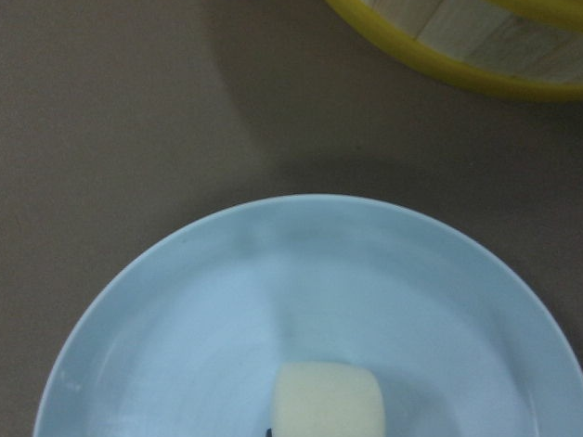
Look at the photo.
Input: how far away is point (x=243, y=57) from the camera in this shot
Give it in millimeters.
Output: 163 mm
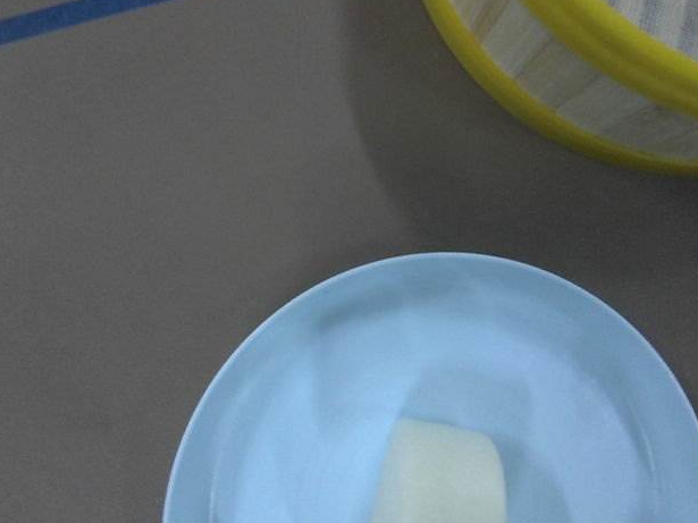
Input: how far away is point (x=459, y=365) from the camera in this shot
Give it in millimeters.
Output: 193 mm
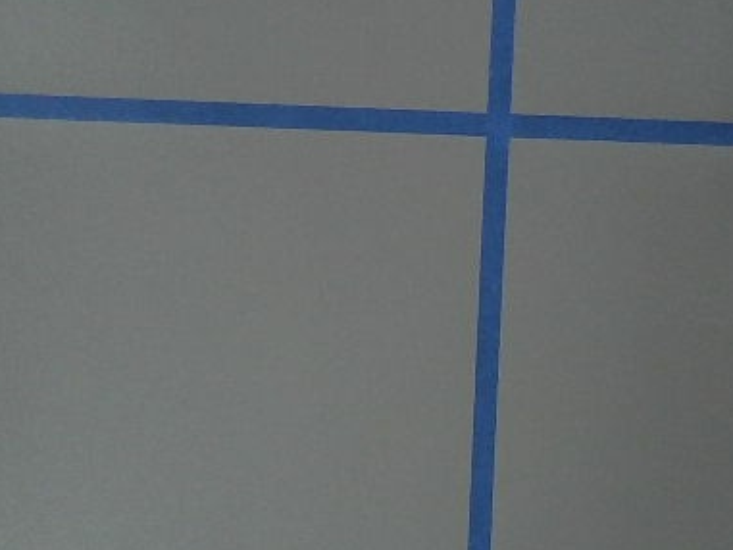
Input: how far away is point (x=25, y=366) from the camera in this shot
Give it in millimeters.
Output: 387 mm
